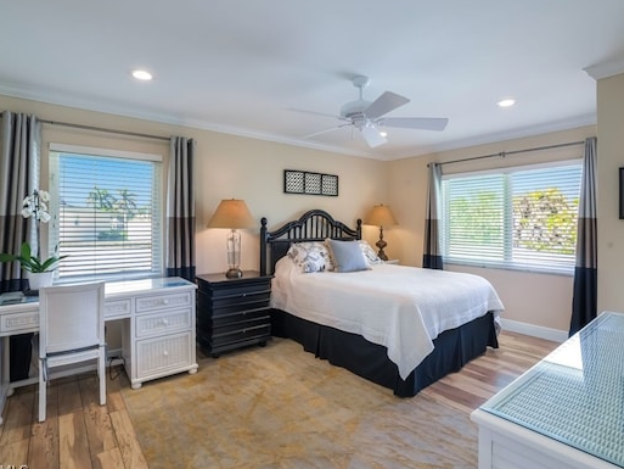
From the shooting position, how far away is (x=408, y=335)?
2.66 meters

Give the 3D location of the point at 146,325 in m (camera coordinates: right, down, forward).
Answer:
(-1.41, 0.78, 3.05)

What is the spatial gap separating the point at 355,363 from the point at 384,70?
2.51 meters

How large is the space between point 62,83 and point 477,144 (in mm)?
4597

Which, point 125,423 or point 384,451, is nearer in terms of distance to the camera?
point 384,451

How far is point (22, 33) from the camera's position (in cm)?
221

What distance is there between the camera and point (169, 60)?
2.50 metres

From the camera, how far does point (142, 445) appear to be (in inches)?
87.6

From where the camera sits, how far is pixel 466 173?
4611 mm

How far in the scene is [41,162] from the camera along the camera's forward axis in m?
3.22

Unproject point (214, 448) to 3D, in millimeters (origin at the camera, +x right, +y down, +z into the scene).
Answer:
(-585, 1307, 2159)

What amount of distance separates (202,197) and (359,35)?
8.60 ft

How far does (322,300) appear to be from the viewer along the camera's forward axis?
3.45 meters

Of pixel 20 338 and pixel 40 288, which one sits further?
pixel 20 338

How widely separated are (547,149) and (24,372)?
567 centimetres

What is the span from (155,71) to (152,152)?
1.22m

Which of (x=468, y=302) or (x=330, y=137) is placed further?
(x=330, y=137)

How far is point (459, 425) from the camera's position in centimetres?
227

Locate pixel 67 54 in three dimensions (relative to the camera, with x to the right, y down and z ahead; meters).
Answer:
(-1.69, -1.25, 2.45)

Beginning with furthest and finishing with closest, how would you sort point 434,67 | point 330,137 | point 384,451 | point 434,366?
point 330,137, point 434,366, point 434,67, point 384,451

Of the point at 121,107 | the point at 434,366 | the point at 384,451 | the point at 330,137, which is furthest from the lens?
the point at 330,137

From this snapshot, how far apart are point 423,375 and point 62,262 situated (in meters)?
3.43

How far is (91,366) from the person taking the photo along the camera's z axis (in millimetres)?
3370
